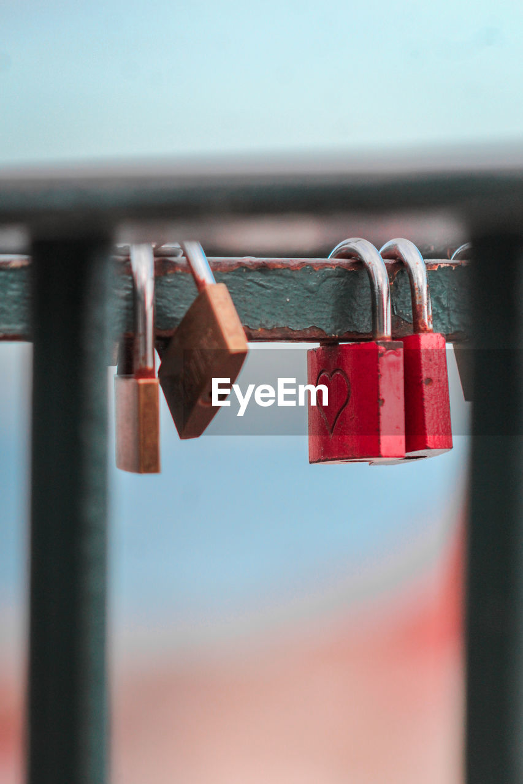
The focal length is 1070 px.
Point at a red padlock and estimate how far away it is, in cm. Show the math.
Position in the image: (358, 382)
Edge pixels: (351, 462), (370, 244)
Apparent span = √((370 - 351)² + (462 - 244)²) = 219 px
True span ≈ 7.1 cm
Distance from the camera = focal length × true span / apparent span = 1070 × 7.1 / 219 = 34.7 cm
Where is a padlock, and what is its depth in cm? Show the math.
Position in the image: (138, 378)
Edge pixels: (135, 472), (143, 245)
Apparent span = √((143 - 135)² + (472 - 245)²) = 227 px
True span ≈ 6.7 cm
Distance from the camera = focal length × true span / apparent span = 1070 × 6.7 / 227 = 31.6 cm
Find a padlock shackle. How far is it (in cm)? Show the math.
Position in the image: (144, 307)
Edge pixels: (142, 244), (145, 374)
Apparent span = √((145 - 142)² + (374 - 244)²) = 130 px
True span ≈ 3.8 cm
Distance from the camera = focal length × true span / apparent span = 1070 × 3.8 / 130 = 31.3 cm
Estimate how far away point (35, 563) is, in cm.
20.7
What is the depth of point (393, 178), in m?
0.195
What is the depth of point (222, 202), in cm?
19.7
